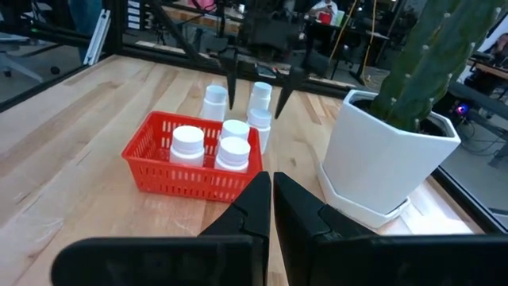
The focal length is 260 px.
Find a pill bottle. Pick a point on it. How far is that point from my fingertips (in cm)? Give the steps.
Where the fingertips would meet: at (277, 186), depth ≈ 10.9 cm
Pill bottle: at (187, 143), depth ≈ 28.8 cm
Ahead = object depth - fingertip depth = 28.8 - 10.9 = 17.9 cm
Right of the fingertips ≈ -8.3 cm
Down from the fingertips ≈ -1.8 cm
Total distance = √(ahead² + right² + down²) = √(17.9² + (-8.3)² + (-1.8)²) = 19.8 cm
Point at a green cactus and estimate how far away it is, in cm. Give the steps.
Pixel: (448, 32)
Edge pixels: (408, 40), (462, 71)
Span in the image = √((462 - 408)² + (71 - 40)²) = 62 px
True span ≈ 6.2 cm
Depth = focal length · true span / span in the image = 260 · 6.2 / 62 = 26.0 cm
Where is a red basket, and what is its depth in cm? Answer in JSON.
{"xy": [164, 178], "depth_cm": 29.5}
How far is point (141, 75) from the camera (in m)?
0.604
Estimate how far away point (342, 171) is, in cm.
33.6
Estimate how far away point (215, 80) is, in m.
0.673
